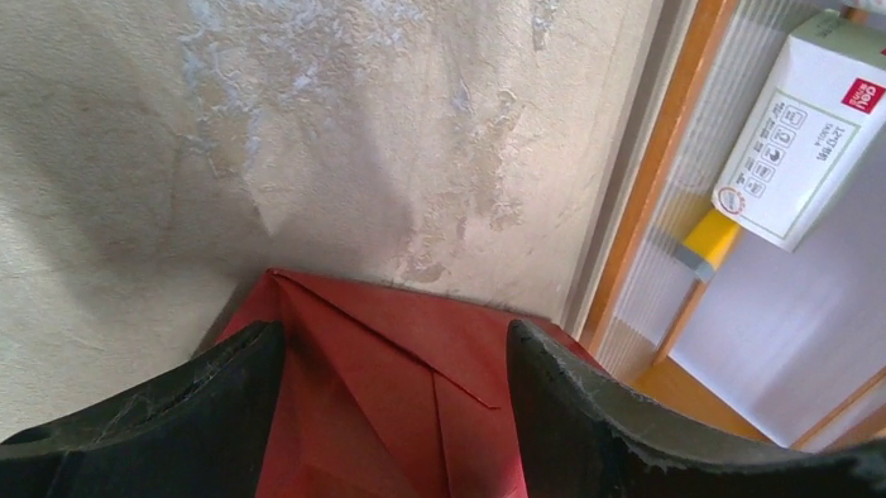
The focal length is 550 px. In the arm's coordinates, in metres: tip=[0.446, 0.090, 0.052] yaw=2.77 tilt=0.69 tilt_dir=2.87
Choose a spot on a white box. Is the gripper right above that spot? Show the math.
White box: pixel (847, 72)
Where the gripper would land: (321, 251)
Offset right in the image ~ 0.237 m
Offset up in the image ~ 0.008 m
Image right, in the arm's axes = (cos(yaw), sin(yaw)) = (cos(2.77), sin(2.77)) = (-0.932, 0.363)
Image up, in the arm's axes = (-sin(yaw), cos(yaw)) = (-0.363, -0.932)
Move = offset right * image right + offset up * image up = 0.237 * (-0.932, 0.363) + 0.008 * (-0.363, -0.932) = (-0.224, 0.079) m
Goal = tip + move = (0.446, 0.090) + (-0.224, 0.079) = (0.222, 0.169) m
Distance to move = sqrt((-0.224)**2 + 0.079**2) = 0.238 m
Lined up (within 0.02 m)? 0.238 >= 0.02, so no
